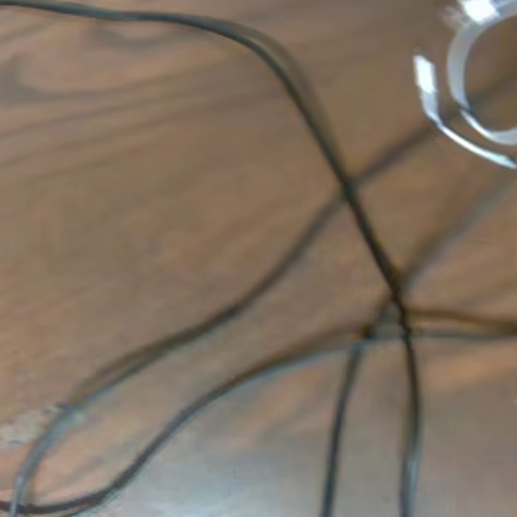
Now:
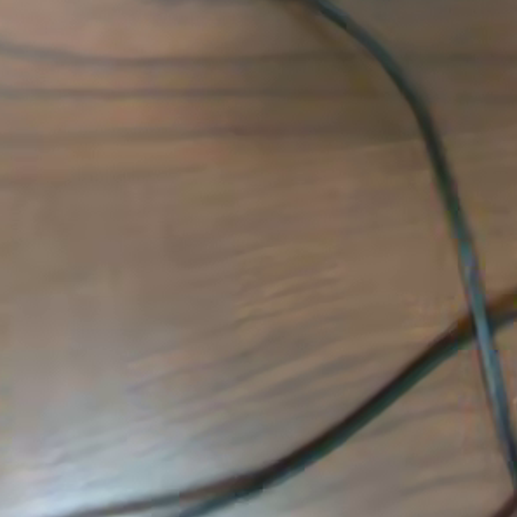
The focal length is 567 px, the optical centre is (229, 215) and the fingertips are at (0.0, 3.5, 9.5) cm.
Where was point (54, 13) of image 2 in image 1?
[77, 70]
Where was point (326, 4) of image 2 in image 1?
[228, 30]
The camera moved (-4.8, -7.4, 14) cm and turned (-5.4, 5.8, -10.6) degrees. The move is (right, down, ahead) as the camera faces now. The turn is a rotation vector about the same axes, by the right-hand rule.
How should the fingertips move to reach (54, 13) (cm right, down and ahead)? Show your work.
Match in image 1: (77, 70)
Lens distortion: small, but there's too little parallax to triangulate reliably
Depth: about 22.2 cm
Right of the camera = (x - centre x) * depth / focal length = (54 - 229) * 22.2 / 567 = -6.9 cm
Down from the camera = (y - centre y) * depth / focal length = (13 - 215) * 22.2 / 567 = -7.9 cm
Offset = (right, down, depth) - fingertips = (-6.9, -7.9, 22.2) - (0.0, 3.5, 9.5) = (-6.9, -11.4, 12.7) cm
Would closing now pinch that exact spot? no
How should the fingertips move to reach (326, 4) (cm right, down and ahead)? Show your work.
Match in image 1: (228, 30)
Lens distortion: small
Without the rotation = (228, 30) rotated by (5.4, -5.8, 10.6) degrees = (210, -34)
Disparity in x = 210 - 326 = -116 px
Pixels from centre = 210 - 229 = -19 px
Depth = (focal length * move right - pixels from centre * move ahead) / disparity = (567 * (-4.8) - (-19) * 14) / (-116) = (-2721.6 - (-266)) / (-116) = -2455.6 / (-116) = 21.2 cm
Right of the camera = (x - centre x) * depth / focal length = (326 - 229) * 21.2 / 567 = 3.6 cm
Down from the camera = (y - centre y) * depth / focal length = (4 - 215) * 21.2 / 567 = -7.9 cm
Offset = (right, down, depth) - fingertips = (3.6, -7.9, 21.2) - (0.0, 3.5, 9.5) = (3.6, -11.4, 11.7) cm
Would closing now pinch that exact spot? no
